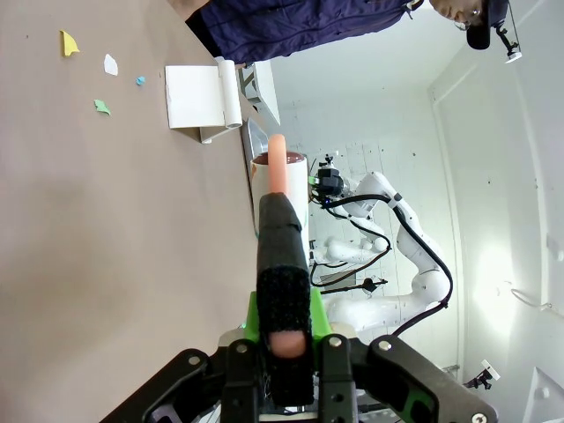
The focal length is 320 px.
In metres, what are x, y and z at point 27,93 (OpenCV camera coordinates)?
(-0.203, -0.105, 0.172)

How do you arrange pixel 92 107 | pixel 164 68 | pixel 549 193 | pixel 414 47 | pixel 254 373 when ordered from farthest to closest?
1. pixel 414 47
2. pixel 549 193
3. pixel 164 68
4. pixel 92 107
5. pixel 254 373

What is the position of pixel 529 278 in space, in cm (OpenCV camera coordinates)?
(219.0, 46.1, 229.2)

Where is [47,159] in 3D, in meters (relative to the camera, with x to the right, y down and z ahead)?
(-0.192, -0.055, 0.199)

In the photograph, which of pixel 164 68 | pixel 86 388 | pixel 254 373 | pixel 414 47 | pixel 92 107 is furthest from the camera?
pixel 414 47

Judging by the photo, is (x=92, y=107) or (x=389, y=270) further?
(x=389, y=270)

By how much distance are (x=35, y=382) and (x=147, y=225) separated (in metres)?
0.226

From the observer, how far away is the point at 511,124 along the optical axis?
7.590 ft

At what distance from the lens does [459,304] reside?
12.890 feet

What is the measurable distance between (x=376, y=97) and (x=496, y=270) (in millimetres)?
2874

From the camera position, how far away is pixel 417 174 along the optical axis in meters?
4.117

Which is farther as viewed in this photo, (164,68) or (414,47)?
(414,47)

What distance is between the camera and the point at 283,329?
0.330 feet

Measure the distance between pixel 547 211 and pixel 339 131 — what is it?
9.763 ft

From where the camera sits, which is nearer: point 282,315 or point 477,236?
point 282,315

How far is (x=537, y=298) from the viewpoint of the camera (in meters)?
2.153

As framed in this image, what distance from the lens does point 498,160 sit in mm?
2672

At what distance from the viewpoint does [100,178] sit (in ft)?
0.885

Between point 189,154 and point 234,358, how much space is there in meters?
0.446

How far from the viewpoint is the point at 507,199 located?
8.536 feet

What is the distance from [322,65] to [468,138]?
6.627ft

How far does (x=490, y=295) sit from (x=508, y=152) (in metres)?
1.609

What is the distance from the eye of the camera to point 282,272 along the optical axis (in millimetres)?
97
